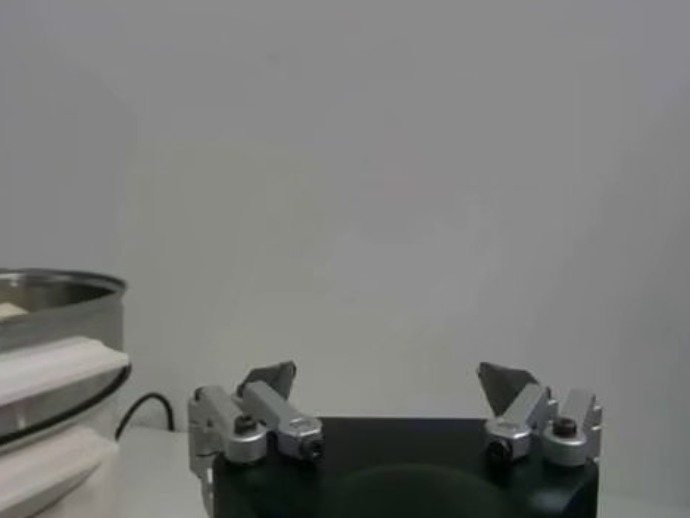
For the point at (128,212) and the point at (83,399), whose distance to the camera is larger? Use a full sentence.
Between the point at (128,212) and the point at (83,399), the object deeper in the scene is the point at (128,212).
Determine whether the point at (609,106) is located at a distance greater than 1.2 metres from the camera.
nope
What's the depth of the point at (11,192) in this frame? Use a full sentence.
The z-distance from the camera to the point at (11,192) is 0.686 metres.
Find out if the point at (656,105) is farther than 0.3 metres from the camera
yep
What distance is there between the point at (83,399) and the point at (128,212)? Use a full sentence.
From the point at (83,399) to the point at (128,212) it is 0.351 metres.
